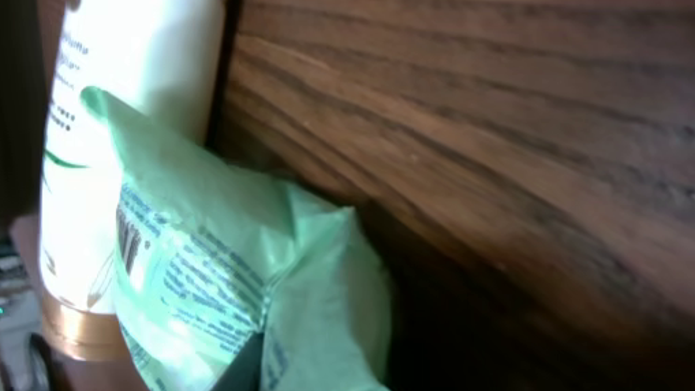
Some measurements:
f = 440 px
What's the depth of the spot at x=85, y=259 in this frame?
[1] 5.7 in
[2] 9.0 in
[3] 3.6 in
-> 1
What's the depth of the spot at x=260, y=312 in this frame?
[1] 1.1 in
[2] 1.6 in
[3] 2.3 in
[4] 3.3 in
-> 4
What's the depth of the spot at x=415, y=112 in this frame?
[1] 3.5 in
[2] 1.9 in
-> 1
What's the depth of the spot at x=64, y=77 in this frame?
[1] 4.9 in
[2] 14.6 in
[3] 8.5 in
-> 1
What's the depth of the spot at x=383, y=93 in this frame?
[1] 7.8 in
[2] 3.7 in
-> 2
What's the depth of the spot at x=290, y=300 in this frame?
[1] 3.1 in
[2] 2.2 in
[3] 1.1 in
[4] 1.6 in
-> 1
